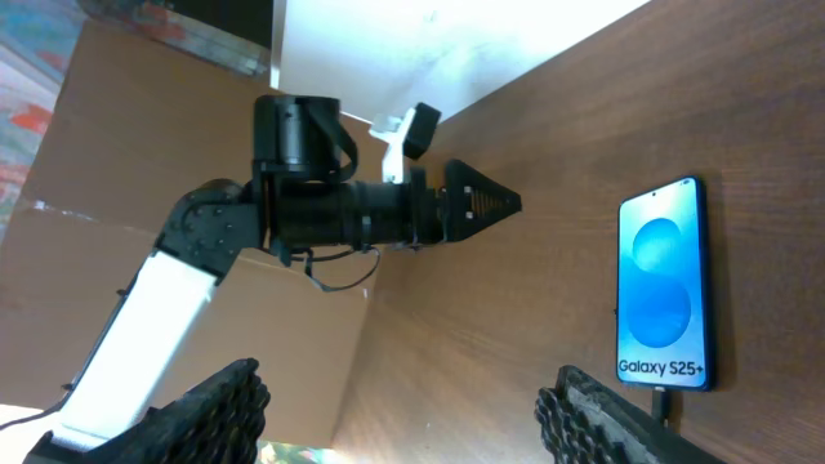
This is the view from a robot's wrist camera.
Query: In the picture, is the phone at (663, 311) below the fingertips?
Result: no
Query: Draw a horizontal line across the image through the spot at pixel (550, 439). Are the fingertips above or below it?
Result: above
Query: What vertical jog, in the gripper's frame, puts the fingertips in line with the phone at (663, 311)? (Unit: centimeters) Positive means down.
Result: 11.3
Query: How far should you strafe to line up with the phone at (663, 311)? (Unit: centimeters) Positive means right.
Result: 18.9
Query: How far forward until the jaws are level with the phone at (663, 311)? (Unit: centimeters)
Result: 18.7
